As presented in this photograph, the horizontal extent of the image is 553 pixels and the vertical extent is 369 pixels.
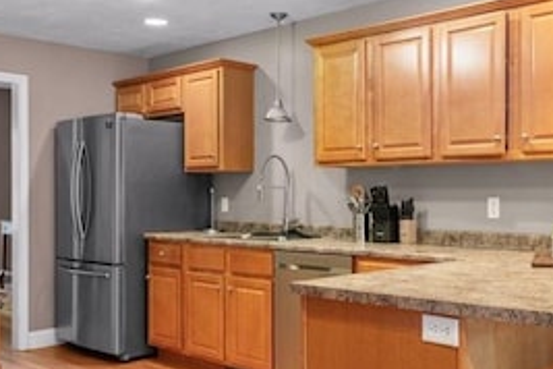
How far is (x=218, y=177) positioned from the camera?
18.4ft

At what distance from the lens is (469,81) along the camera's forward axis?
354 centimetres

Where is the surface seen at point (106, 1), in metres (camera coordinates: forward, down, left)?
(4.50, -1.16, 1.06)

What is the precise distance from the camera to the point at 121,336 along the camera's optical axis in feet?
16.5

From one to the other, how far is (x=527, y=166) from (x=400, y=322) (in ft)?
6.62

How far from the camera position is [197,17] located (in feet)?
16.1

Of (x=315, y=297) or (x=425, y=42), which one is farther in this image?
(x=425, y=42)

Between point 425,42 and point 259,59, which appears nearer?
point 425,42

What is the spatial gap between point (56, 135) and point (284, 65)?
196 cm

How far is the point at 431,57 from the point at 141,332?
2924mm

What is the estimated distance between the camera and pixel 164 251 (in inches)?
197

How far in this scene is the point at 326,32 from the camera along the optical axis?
4.75m

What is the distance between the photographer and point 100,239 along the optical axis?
5172 millimetres

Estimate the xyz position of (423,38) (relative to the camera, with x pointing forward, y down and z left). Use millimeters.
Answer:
(3748, -805, -817)

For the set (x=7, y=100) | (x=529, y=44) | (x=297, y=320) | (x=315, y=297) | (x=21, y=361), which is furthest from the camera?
(x=7, y=100)

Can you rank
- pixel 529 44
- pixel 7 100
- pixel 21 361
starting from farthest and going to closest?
pixel 7 100, pixel 21 361, pixel 529 44

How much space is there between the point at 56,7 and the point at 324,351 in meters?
3.39

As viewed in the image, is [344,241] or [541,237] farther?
[344,241]

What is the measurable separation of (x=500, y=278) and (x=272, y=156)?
3021mm

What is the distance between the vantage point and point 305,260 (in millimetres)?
3969

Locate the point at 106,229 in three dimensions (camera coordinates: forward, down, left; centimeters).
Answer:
(512, 32, 121)

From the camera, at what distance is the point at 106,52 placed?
19.8 feet

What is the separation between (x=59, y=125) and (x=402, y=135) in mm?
2984
